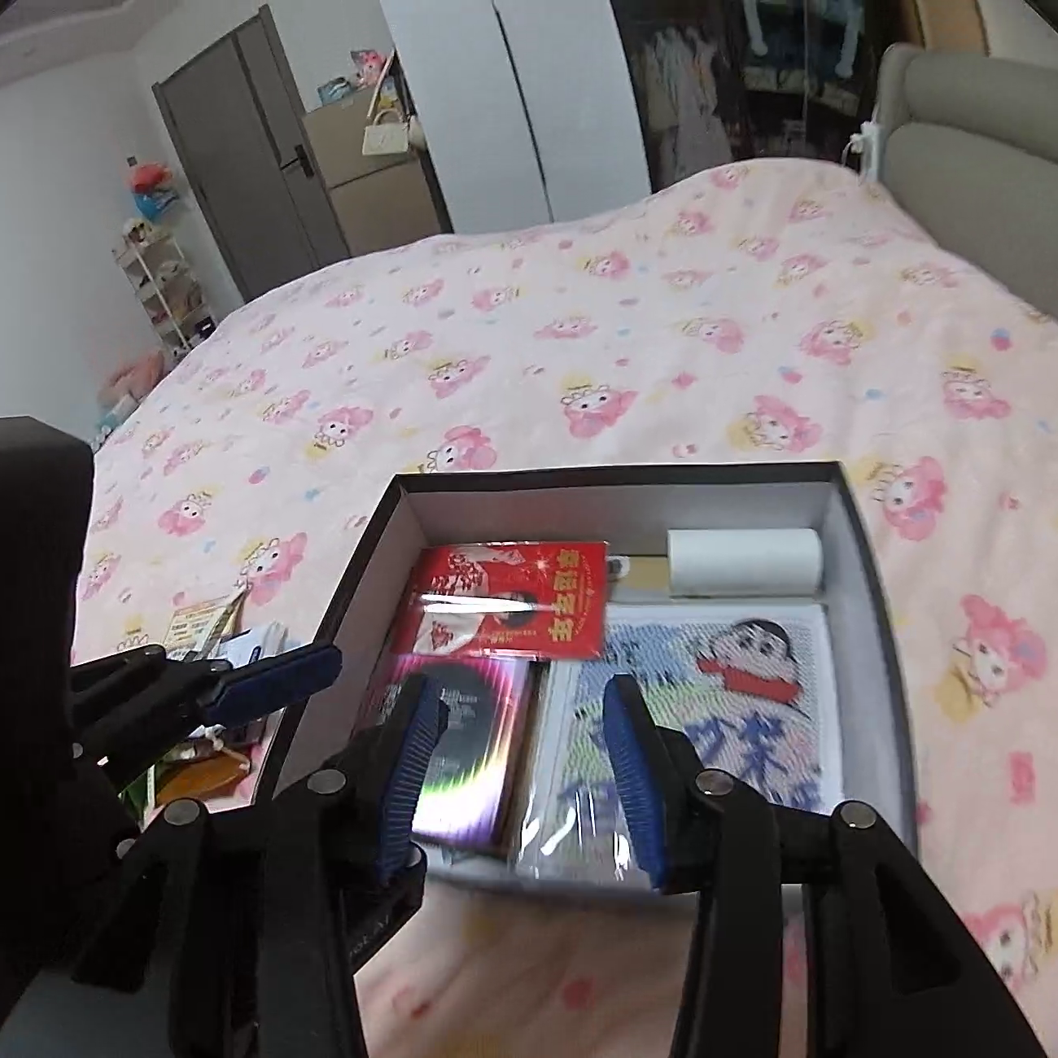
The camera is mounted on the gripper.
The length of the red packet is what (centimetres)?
13.8cm
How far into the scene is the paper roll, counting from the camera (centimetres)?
29.2cm
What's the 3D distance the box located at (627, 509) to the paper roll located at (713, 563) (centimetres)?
6.5cm
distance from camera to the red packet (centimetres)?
32.3cm
